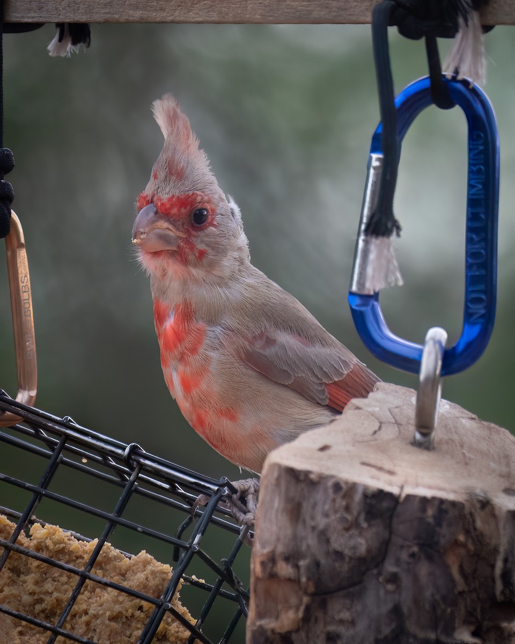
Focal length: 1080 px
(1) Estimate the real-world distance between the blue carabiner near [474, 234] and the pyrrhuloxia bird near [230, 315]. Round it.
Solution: 15 cm.
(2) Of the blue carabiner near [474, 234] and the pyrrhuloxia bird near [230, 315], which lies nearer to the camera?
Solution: The blue carabiner.
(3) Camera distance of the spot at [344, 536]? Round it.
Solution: 24 cm.
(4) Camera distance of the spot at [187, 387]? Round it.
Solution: 38 cm.
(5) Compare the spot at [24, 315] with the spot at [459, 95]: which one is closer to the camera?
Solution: The spot at [459, 95].
